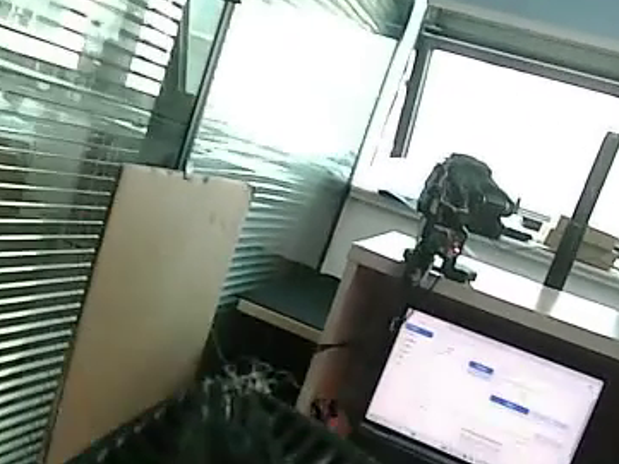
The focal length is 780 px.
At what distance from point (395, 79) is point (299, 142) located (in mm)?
523

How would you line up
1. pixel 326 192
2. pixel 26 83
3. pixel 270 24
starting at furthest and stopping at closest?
pixel 326 192
pixel 270 24
pixel 26 83

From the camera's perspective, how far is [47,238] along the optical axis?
1.091 m

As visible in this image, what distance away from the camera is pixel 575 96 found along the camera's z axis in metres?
2.088

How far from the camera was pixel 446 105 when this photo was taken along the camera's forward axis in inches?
84.93

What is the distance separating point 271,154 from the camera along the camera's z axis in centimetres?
156.2

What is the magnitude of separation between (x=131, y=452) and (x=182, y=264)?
1.227 m

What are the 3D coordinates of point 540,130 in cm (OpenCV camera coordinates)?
(59.8, -26.0, 210.5)

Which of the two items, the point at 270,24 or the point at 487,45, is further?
the point at 487,45

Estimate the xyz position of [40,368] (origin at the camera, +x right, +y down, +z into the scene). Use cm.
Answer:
(-41.4, 21.1, 116.0)

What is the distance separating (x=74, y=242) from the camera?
114.5 centimetres

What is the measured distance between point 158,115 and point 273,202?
1.522 ft

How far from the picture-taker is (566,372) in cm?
139.6

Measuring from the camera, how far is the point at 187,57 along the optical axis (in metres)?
1.239

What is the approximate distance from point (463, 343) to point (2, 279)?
809 millimetres

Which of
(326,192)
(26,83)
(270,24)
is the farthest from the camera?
(326,192)

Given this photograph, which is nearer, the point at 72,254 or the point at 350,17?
the point at 72,254

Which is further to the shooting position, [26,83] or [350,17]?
[350,17]

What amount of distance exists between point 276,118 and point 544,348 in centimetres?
65.4

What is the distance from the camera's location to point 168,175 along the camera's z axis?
1215 millimetres

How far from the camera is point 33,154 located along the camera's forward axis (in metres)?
1.017

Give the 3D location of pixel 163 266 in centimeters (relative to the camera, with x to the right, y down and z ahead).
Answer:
(-24.2, 5.7, 127.4)

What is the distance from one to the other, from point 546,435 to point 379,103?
98.3 cm
